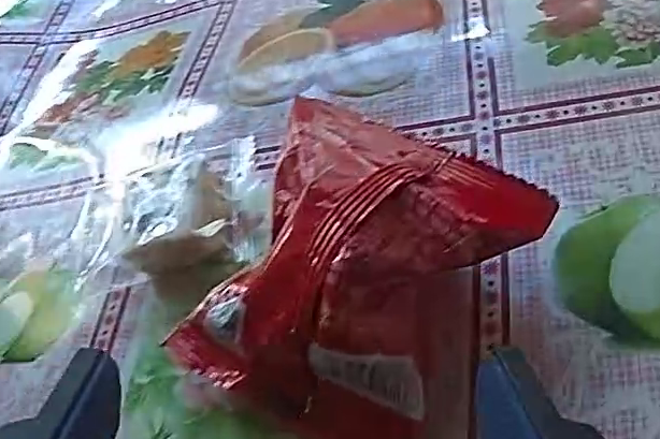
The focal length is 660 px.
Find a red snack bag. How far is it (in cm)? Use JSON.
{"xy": [311, 336], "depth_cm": 13.9}
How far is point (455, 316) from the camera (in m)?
0.165
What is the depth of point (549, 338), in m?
0.150
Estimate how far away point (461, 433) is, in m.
0.144
